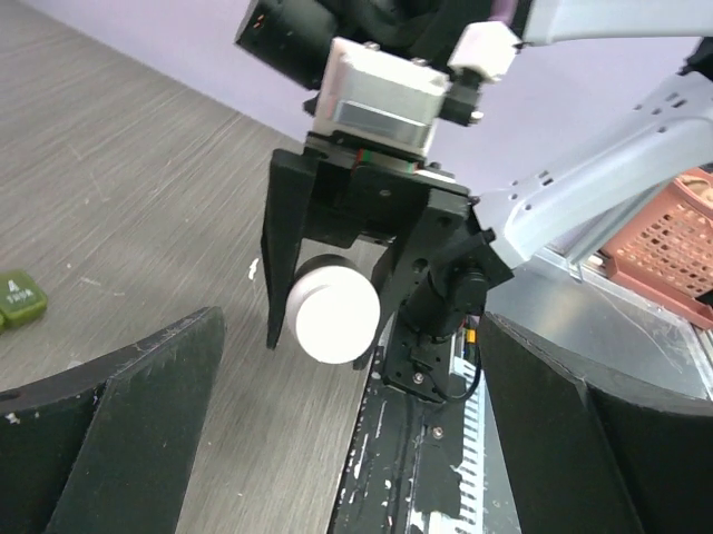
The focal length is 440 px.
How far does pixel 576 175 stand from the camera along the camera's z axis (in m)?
0.35

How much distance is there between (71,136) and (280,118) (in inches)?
11.40

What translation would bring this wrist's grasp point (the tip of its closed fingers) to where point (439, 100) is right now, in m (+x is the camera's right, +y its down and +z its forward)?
(0.033, -0.079, 0.012)

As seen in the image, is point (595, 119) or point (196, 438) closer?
point (196, 438)

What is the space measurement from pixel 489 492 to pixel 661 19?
1.250 feet

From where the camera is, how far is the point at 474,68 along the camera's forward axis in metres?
0.17

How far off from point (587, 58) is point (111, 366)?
65.7 cm

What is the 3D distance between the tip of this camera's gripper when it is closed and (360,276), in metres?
0.09

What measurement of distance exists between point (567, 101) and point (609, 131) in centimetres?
29.1

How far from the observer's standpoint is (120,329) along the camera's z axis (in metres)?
0.36

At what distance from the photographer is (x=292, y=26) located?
0.24 meters

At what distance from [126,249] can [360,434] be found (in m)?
0.28

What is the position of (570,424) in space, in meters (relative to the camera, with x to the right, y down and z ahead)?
(0.043, 0.031, 0.087)

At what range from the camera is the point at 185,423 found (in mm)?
115

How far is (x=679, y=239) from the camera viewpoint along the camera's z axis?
73.3 cm

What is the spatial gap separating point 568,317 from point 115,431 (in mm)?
650

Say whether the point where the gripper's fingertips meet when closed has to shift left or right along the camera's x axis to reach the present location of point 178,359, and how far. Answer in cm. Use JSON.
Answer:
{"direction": "left", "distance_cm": 4.3}

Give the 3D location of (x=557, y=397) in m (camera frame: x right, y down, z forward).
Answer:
(0.043, 0.028, 0.093)

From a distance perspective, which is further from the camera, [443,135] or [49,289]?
[443,135]

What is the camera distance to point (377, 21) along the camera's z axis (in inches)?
9.33

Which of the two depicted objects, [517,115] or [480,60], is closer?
[480,60]

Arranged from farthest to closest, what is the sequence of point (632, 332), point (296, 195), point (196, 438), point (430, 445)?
point (632, 332) → point (430, 445) → point (296, 195) → point (196, 438)

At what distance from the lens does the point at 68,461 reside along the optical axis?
6.7 centimetres

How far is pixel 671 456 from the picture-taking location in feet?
0.20

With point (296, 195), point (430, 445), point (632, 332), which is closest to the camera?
point (296, 195)

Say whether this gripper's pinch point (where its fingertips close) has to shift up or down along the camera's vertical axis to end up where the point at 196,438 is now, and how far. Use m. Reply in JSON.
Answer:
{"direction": "down", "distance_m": 0.032}

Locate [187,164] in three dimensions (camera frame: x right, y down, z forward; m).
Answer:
(-0.207, -0.129, 0.534)
